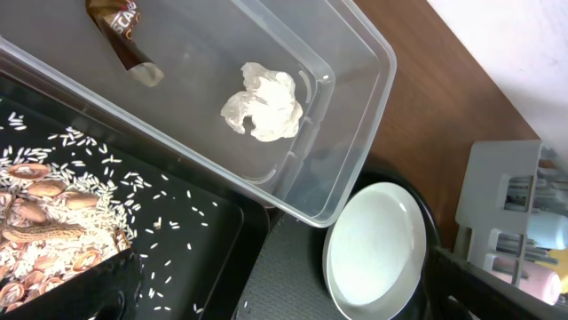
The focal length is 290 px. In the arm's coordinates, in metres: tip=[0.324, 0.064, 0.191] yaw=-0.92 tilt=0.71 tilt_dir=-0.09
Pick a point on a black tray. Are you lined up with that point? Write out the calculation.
Black tray: at (209, 269)
Where the gripper would land if lowered straight down: (176, 204)
Error right in the image ≈ 0.033 m
Error up in the image ≈ -0.067 m
Image right, in the arm's axes = (cos(yaw), sin(yaw)) = (cos(-0.92), sin(-0.92)) = (0.606, -0.796)
Image up, in the arm's axes = (-sin(yaw), cos(yaw)) = (0.796, 0.606)
Move = error right × image right + error up × image up = 0.033 × (0.606, -0.796) + (-0.067) × (0.796, 0.606) = (-0.033, -0.067) m
New position = tip + move = (0.324, 0.064) + (-0.033, -0.067) = (0.291, -0.003) m
Length of the move = √((-0.033)² + (-0.067)²) = 0.075 m
Lined up (within 0.02 m)? 0.075 ≥ 0.02, so no
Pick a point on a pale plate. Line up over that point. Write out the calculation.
Pale plate: at (375, 239)
Where the gripper would land if lowered straight down: (176, 204)
Error right in the image ≈ 0.267 m
Error up in the image ≈ -0.061 m
Image right, in the arm's axes = (cos(yaw), sin(yaw)) = (cos(-0.92), sin(-0.92)) = (0.606, -0.796)
Image up, in the arm's axes = (-sin(yaw), cos(yaw)) = (0.796, 0.606)
Move = error right × image right + error up × image up = 0.267 × (0.606, -0.796) + (-0.061) × (0.796, 0.606) = (0.113, -0.249) m
New position = tip + move = (0.324, 0.064) + (0.113, -0.249) = (0.437, -0.185) m
Length of the move = √(0.113² + (-0.249)²) = 0.273 m
Lined up before moving (within 0.02 m)? 0.273 ≥ 0.02, so no
